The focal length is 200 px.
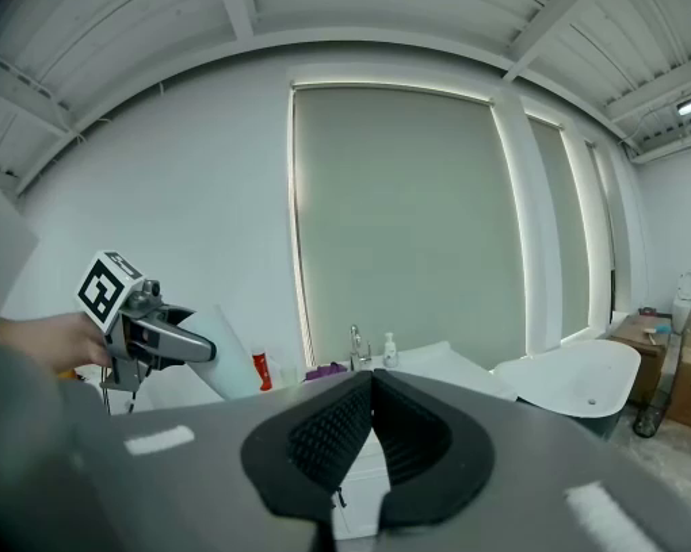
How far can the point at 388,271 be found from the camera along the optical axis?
1.106 metres

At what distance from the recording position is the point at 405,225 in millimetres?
1105

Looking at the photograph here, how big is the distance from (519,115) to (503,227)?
0.932m

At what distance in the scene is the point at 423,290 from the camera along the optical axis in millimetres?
1113

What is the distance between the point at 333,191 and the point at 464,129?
3.473ft

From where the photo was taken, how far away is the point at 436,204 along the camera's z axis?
1.108 metres

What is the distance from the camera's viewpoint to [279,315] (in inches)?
37.03

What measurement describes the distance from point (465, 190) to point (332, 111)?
99.0 cm

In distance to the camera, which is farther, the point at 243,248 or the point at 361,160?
the point at 361,160

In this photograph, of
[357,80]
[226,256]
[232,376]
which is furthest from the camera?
[357,80]

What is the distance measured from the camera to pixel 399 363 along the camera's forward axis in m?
0.925

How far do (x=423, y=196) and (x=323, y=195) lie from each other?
1.919 ft

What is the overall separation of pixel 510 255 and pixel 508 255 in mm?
13

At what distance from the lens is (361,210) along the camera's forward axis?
3.599 ft

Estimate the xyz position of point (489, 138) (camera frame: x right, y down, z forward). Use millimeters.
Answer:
(1045, -1031, 1113)

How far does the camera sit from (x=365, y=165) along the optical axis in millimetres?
1095

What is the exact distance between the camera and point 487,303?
112.8 centimetres

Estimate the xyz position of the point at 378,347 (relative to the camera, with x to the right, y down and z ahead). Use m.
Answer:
(0.181, 0.402, 1.110)

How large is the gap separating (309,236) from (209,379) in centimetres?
94.6

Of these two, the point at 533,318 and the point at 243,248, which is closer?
the point at 243,248

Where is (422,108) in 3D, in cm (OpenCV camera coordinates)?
(49.4, -115.4, 109.8)

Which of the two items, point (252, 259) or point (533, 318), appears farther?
point (533, 318)

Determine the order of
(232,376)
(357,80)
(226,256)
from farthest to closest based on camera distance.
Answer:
(357,80) > (226,256) > (232,376)
